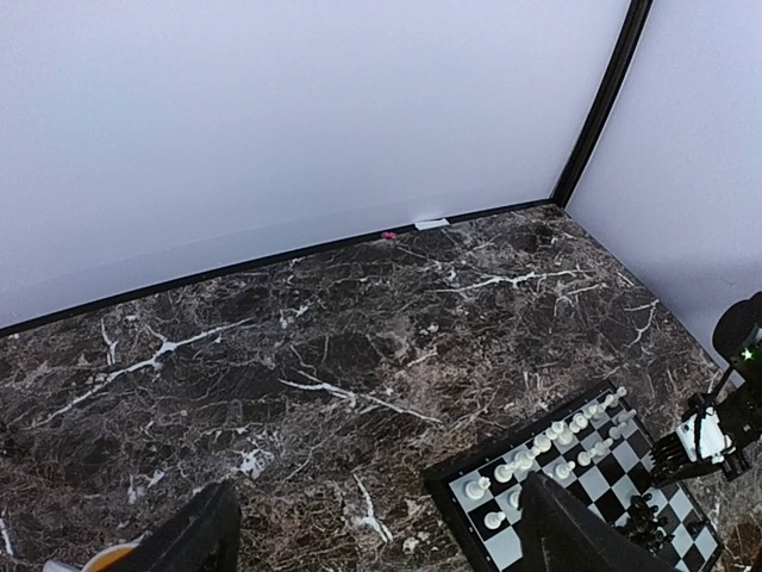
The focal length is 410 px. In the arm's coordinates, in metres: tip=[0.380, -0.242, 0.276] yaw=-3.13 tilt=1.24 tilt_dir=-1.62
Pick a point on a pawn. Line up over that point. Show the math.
Pawn: at (478, 487)
Going straight down, the gripper lands: below the picture
Error right in the picture ≈ 0.135 m
Error up in the picture ≈ 0.088 m
Picture right, in the arm's axes = (cos(yaw), sin(yaw)) = (cos(-3.13), sin(-3.13)) = (-1.000, -0.012)
Picture up, in the arm's axes = (-sin(yaw), cos(yaw)) = (0.012, -1.000)
Move = error right · picture right + error up · picture up = 0.135 · (-1.000, -0.012) + 0.088 · (0.012, -1.000) = (-0.134, -0.090) m
Target = tip + move = (0.380, -0.242) + (-0.134, -0.090) = (0.246, -0.332) m
Distance to move = √((-0.134)² + (-0.090)²) = 0.161 m
Lined up before the move (within 0.02 m)? 0.161 ≥ 0.02, so no
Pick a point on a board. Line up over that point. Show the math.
Board: at (607, 483)
Going straight down, the gripper lands: below the picture
Error right in the picture ≈ 0.290 m
Error up in the picture ≈ 0.083 m
Picture right, in the arm's axes = (cos(yaw), sin(yaw)) = (cos(-3.13), sin(-3.13)) = (-1.000, -0.012)
Picture up, in the arm's axes = (-sin(yaw), cos(yaw)) = (0.012, -1.000)
Move = error right · picture right + error up · picture up = 0.290 · (-1.000, -0.012) + 0.083 · (0.012, -1.000) = (-0.289, -0.086) m
Target = tip + move = (0.380, -0.242) + (-0.289, -0.086) = (0.091, -0.328) m
Distance to move = √((-0.289)² + (-0.086)²) = 0.302 m
Lined up before the move (within 0.02 m)? 0.302 ≥ 0.02, so no
